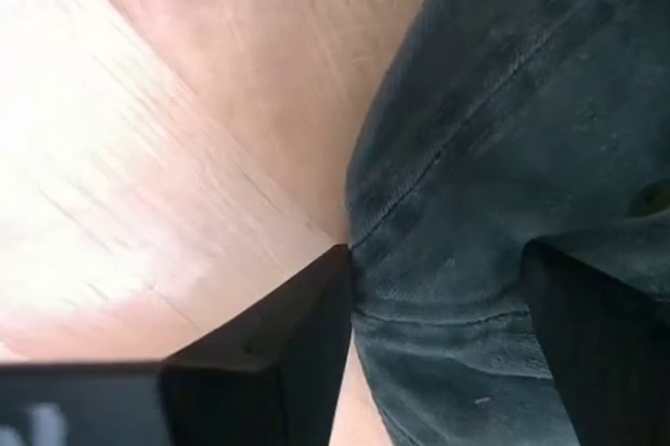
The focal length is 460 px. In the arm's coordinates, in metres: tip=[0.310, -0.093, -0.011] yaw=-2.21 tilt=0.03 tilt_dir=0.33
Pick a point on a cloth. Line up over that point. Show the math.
Cloth: at (605, 120)
Going straight down, the gripper lands at: (443, 272)
Offset right in the image ≈ 0.032 m
Offset up in the image ≈ 0.037 m
Image right, in the arm's axes = (cos(yaw), sin(yaw)) = (cos(-2.21), sin(-2.21)) = (-0.597, -0.803)
Image up, in the arm's axes = (-sin(yaw), cos(yaw)) = (0.803, -0.597)
Move = offset right · image right + offset up · image up = 0.032 · (-0.597, -0.803) + 0.037 · (0.803, -0.597) = (0.011, -0.048) m
New position = tip + move = (0.310, -0.093) + (0.011, -0.048) = (0.321, -0.141) m
Length of the move = √(0.011² + (-0.048)²) = 0.049 m
Lined up before the move (within 0.02 m)? 0.049 ≥ 0.02, so no
